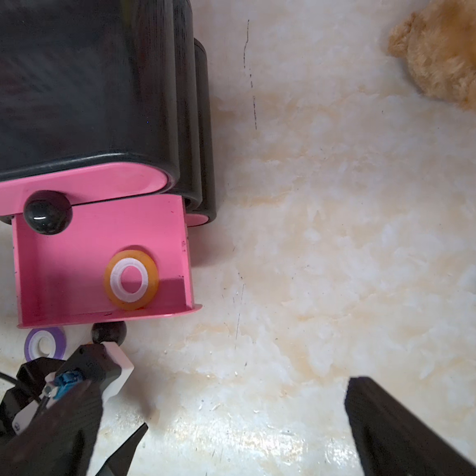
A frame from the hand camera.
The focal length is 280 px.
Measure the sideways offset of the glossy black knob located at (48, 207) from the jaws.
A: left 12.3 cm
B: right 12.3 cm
A
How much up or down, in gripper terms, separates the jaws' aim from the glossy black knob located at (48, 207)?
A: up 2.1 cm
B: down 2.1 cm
A
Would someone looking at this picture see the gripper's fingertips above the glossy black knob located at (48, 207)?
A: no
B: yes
A
